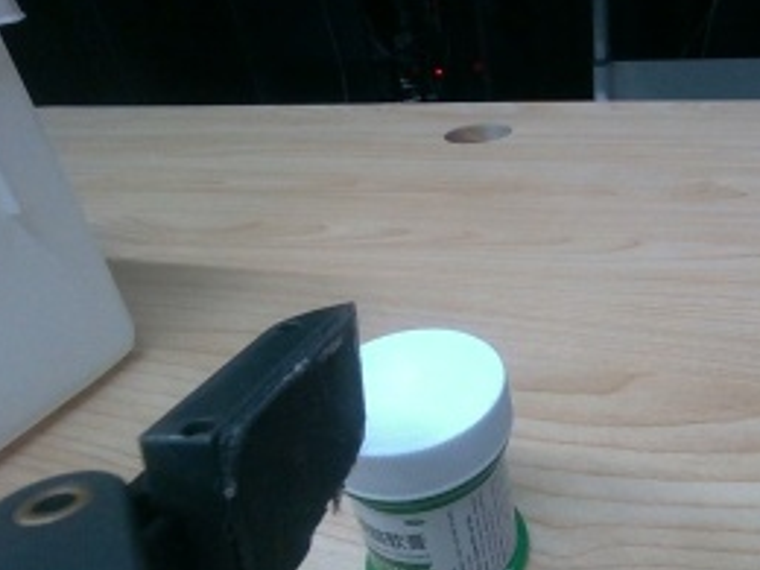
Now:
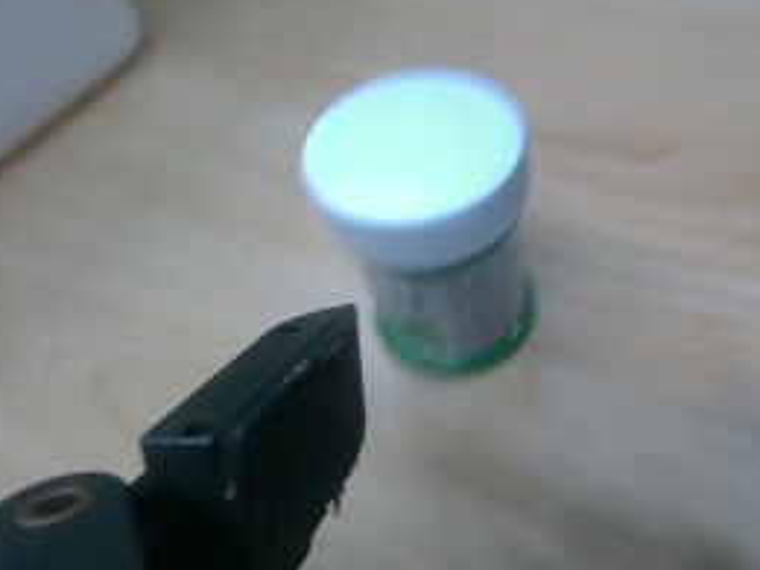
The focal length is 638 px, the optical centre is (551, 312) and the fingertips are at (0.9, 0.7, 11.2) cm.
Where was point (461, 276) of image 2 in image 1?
[457, 503]
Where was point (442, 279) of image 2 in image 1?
[439, 510]
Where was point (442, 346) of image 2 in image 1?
out of view
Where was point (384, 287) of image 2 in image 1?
[379, 532]
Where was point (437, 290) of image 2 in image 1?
[434, 524]
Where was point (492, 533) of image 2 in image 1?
out of view
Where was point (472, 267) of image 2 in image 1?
[466, 494]
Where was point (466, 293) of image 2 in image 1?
[461, 523]
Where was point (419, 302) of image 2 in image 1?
[416, 539]
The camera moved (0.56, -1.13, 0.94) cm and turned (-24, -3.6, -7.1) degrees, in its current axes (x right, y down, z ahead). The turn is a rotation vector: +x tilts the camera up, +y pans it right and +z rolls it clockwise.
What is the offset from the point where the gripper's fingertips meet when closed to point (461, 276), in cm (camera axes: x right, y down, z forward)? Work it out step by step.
In image 1: (457, 503)
Lens distortion: small
Without the rotation = (457, 503) rotated by (24, 3.6, 7.1) degrees = (495, 220)
Disparity in y = 220 - 276 = -56 px
Pixels from centre = 220 - 312 = -92 px
Depth = (focal length · move down - pixels from centre · move ahead) / disparity = (638 · (-1.13) - (-92) · 0.94) / (-56) = (-720.94 - (-86.48)) / (-56) = -634.46 / (-56) = 11.3 cm
Right of the camera = (x - centre x) · depth / focal length = (461 - 551) · 11.3 / 638 = -1.6 cm
Down from the camera = (y - centre y) · depth / focal length = (276 - 312) · 11.3 / 638 = -0.6 cm
Offset = (right, down, depth) - fingertips = (-1.6, -0.6, 11.3) - (0.9, 0.7, 11.2) = (-2.5, -1.3, 0.1) cm
Would the fingertips close on that exact spot? maybe
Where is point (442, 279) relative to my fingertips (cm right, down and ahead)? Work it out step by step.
In image 1: (439, 510)
Lens distortion: small
Without the rotation = (439, 510) rotated by (24, 3.6, 7.1) degrees = (477, 224)
Disparity in y = 224 - 279 = -55 px
Pixels from centre = 224 - 312 = -88 px
Depth = (focal length · move down - pixels from centre · move ahead) / disparity = (638 · (-1.13) - (-88) · 0.94) / (-55) = (-720.94 - (-82.72)) / (-55) = -638.22 / (-55) = 11.6 cm
Right of the camera = (x - centre x) · depth / focal length = (442 - 551) · 11.6 / 638 = -2.0 cm
Down from the camera = (y - centre y) · depth / focal length = (279 - 312) · 11.6 / 638 = -0.6 cm
Offset = (right, down, depth) - fingertips = (-2.0, -0.6, 11.6) - (0.9, 0.7, 11.2) = (-2.9, -1.3, 0.4) cm
Would the fingertips close on that exact spot? maybe
